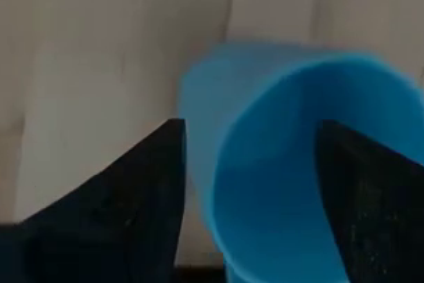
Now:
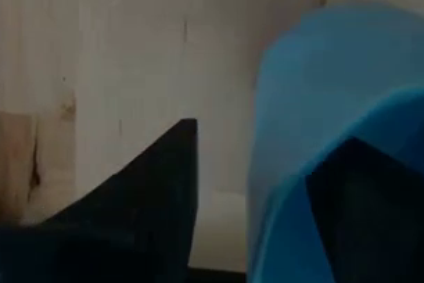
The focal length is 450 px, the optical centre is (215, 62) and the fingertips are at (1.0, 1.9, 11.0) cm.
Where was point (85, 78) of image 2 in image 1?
[35, 100]
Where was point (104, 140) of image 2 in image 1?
[49, 152]
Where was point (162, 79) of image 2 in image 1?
[100, 102]
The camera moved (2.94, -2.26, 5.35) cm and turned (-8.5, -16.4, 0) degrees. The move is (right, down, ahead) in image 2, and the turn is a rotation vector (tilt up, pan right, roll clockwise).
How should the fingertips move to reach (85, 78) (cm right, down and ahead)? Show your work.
Match in image 1: (35, 100)
Lens distortion: small
Corrected for the turn = (35, 100) rotated by (8.5, 16.4, 0) degrees = (173, 32)
Disparity in x = 173 - 85 = 88 px
Pixels from centre = 173 - 215 = -42 px
Depth = (focal length × move right - pixels from centre × move ahead) / disparity = (450 × 2.94 - (-42) × 5.35) / 88 = (1323 - (-224.7)) / 88 = 1547.7 / 88 = 17.6 cm
Right of the camera = (x - centre x) × depth / focal length = (85 - 215) × 17.6 / 450 = -5.1 cm
Down from the camera = (y - centre y) × depth / focal length = (78 - 62) × 17.6 / 450 = 0.6 cm
Offset = (right, down, depth) - fingertips = (-5.1, 0.6, 17.6) - (1.0, 1.9, 11.0) = (-6.1, -1.3, 6.6) cm
Between the fingers? no
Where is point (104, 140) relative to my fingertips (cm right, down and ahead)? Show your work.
Match in image 1: (49, 152)
Lens distortion: small
Corrected for the turn = (49, 152) rotated by (8.5, 16.4, 0) degrees = (187, 80)
Disparity in x = 187 - 104 = 83 px
Pixels from centre = 187 - 215 = -28 px
Depth = (focal length × move right - pixels from centre × move ahead) / disparity = (450 × 2.94 - (-28) × 5.35) / 83 = (1323 - (-149.8)) / 83 = 1472.8 / 83 = 17.7 cm
Right of the camera = (x - centre x) × depth / focal length = (104 - 215) × 17.7 / 450 = -4.4 cm
Down from the camera = (y - centre y) × depth / focal length = (140 - 62) × 17.7 / 450 = 3.1 cm
Offset = (right, down, depth) - fingertips = (-4.4, 3.1, 17.7) - (1.0, 1.9, 11.0) = (-5.4, 1.2, 6.7) cm
Between the fingers? no
